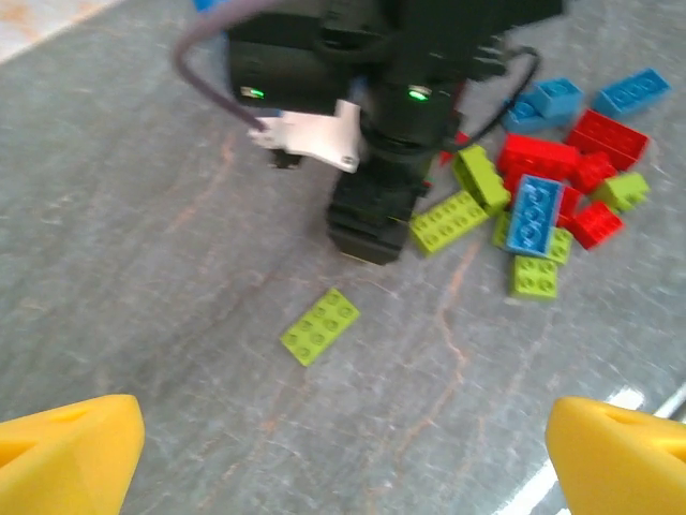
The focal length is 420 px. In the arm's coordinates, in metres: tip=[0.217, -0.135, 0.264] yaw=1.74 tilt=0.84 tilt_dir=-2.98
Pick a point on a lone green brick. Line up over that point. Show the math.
Lone green brick: pixel (318, 324)
Where the gripper would land: (345, 426)
Error right in the image ≈ -0.022 m
Error up in the image ≈ 0.080 m
Image right, in the arm's axes = (cos(yaw), sin(yaw)) = (cos(1.74), sin(1.74)) = (-0.168, 0.986)
Image up, in the arm's axes = (-sin(yaw), cos(yaw)) = (-0.986, -0.168)
Move = error right * image right + error up * image up = -0.022 * (-0.168, 0.986) + 0.080 * (-0.986, -0.168) = (-0.075, -0.035) m
New position = tip + move = (0.217, -0.135) + (-0.075, -0.035) = (0.142, -0.170) m
Length of the move = sqrt((-0.075)^2 + (-0.035)^2) = 0.083 m
Already lined up (within 0.02 m)? 0.083 >= 0.02, so no
